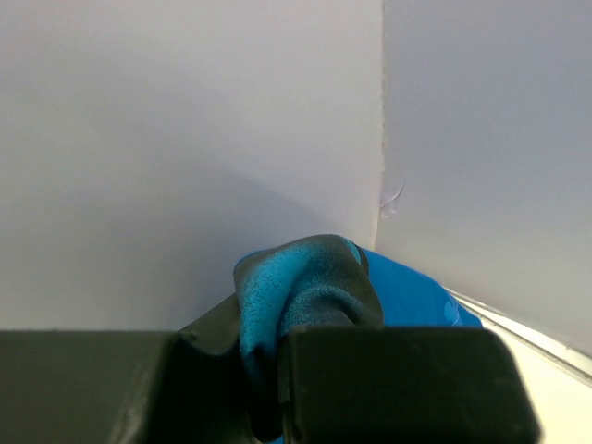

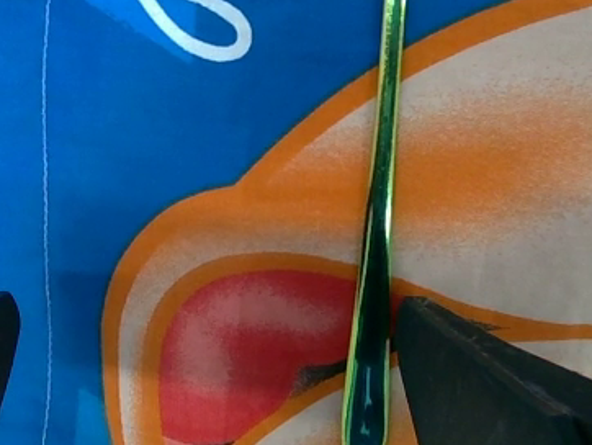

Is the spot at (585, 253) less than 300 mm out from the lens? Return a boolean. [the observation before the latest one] False
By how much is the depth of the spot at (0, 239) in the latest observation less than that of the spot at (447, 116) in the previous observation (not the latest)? 190 mm.
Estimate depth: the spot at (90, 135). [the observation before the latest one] 166 mm.
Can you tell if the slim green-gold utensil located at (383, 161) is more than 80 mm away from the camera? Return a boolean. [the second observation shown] True
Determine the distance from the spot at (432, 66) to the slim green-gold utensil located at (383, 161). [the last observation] 22 mm.
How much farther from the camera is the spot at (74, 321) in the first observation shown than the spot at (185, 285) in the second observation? 49 mm.
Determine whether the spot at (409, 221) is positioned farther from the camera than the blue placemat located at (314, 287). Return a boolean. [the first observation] True
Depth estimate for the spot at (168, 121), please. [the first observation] 195 mm.
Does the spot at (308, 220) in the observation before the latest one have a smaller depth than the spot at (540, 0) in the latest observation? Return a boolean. False
